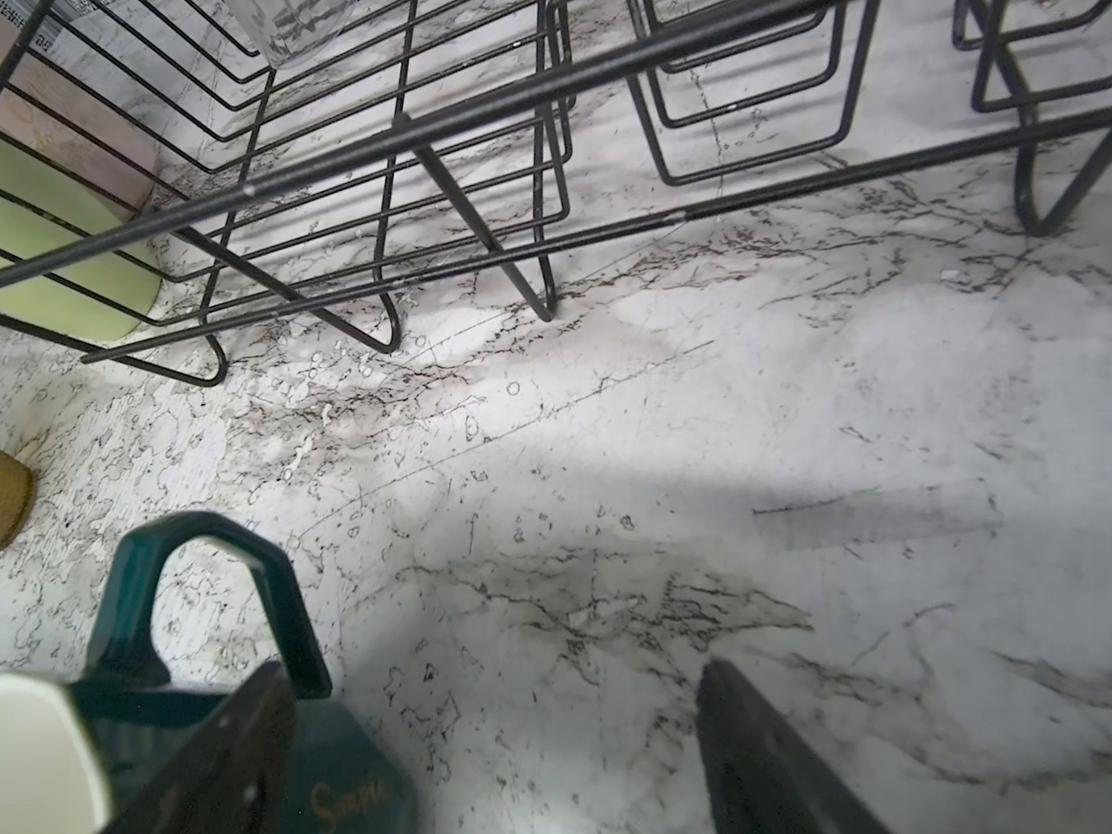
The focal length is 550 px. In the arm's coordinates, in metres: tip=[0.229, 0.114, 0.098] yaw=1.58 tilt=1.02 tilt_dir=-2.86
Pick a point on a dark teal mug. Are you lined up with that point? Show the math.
Dark teal mug: at (337, 798)
Going straight down, the gripper lands at: (601, 696)
Error right in the image ~ -0.054 m
Error up in the image ~ -0.020 m
Image right, in the arm's axes = (cos(yaw), sin(yaw)) = (cos(1.58), sin(1.58)) = (-0.009, 1.000)
Image up, in the arm's axes = (-sin(yaw), cos(yaw)) = (-1.000, -0.009)
Move = error right * image right + error up * image up = -0.054 * (-0.009, 1.000) + (-0.020) * (-1.000, -0.009) = (0.020, -0.054) m
New position = tip + move = (0.229, 0.114) + (0.020, -0.054) = (0.249, 0.060) m
Length of the move = sqrt(0.020**2 + (-0.054)**2) = 0.058 m
Lined up (within 0.02 m)? 0.058 >= 0.02, so no
